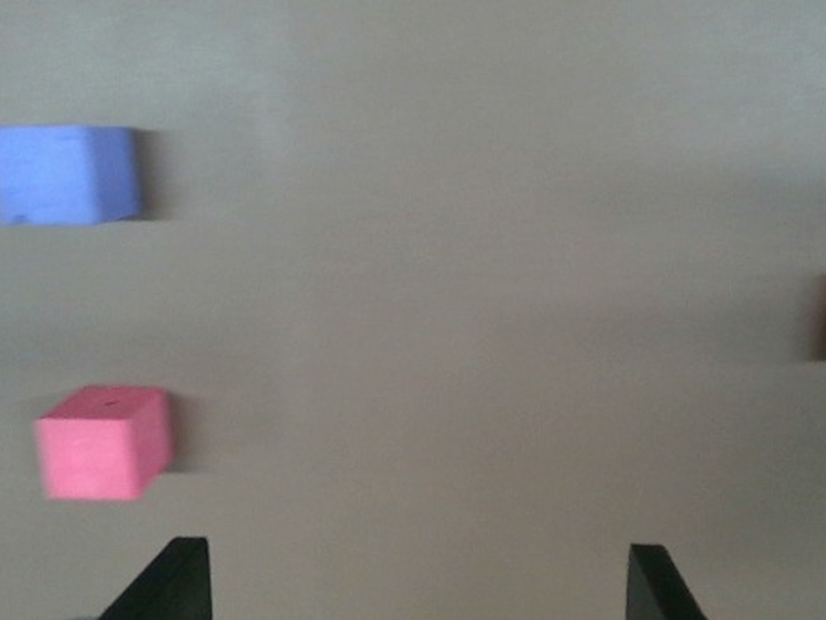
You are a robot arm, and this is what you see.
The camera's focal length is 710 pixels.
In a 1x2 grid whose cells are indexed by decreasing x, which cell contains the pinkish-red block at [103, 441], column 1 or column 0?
column 1
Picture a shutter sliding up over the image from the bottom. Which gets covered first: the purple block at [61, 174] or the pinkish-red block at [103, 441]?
the pinkish-red block
